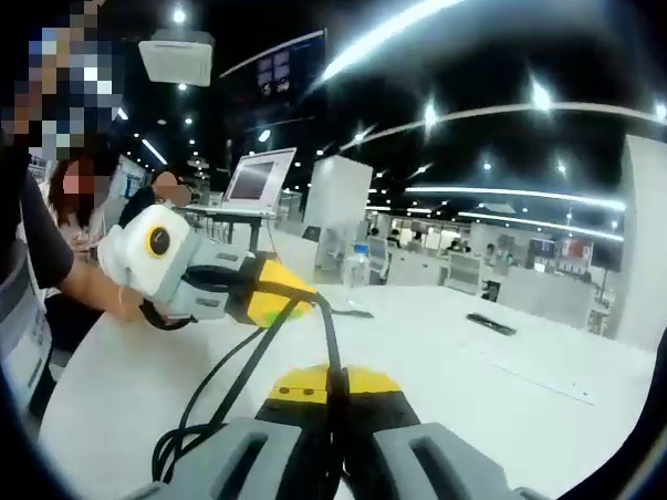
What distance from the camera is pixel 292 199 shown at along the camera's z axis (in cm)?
531.1

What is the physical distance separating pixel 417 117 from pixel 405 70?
1.009m

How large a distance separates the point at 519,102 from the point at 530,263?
341.0cm

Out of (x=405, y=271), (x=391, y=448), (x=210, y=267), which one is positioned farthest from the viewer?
(x=405, y=271)

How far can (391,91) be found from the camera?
2535 mm

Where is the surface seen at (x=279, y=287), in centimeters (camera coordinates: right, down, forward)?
(-4.2, 2.9, 17.7)

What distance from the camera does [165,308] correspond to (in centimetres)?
16.9

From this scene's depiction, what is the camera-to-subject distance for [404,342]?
14.67 inches

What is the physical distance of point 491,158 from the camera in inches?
129.99

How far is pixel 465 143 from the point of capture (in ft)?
10.643

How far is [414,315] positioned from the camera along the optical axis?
528mm

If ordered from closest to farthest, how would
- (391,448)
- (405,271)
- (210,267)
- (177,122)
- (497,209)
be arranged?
(391,448)
(210,267)
(405,271)
(177,122)
(497,209)

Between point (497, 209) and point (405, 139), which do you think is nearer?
point (405, 139)

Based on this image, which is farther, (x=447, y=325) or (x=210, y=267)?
(x=447, y=325)

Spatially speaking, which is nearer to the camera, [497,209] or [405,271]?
[405,271]

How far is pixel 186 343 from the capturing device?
24.0 cm

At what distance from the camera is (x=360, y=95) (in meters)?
2.821

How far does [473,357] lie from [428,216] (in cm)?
531.7

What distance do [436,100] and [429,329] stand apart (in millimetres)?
3115

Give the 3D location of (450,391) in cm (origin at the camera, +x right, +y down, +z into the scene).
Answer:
(14.5, 17.9, 22.9)

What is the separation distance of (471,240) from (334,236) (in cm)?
332.5

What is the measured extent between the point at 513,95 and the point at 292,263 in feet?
10.170

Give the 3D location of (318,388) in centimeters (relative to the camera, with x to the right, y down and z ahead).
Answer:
(-0.7, 5.4, 7.9)
